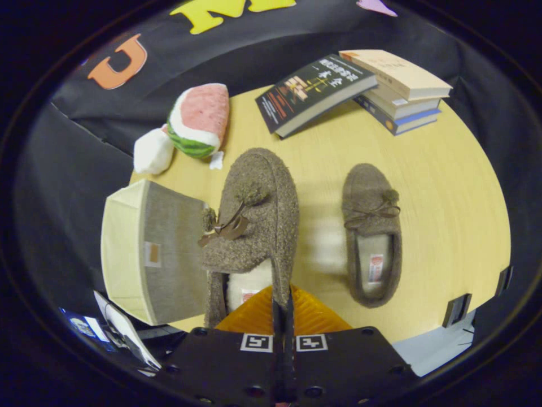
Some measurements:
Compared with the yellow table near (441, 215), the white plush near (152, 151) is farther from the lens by 20.8 centimetres.
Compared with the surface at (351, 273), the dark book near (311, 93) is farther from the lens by 8.1 centimetres.
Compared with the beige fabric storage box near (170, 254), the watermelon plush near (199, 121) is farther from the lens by 8.5 centimetres.
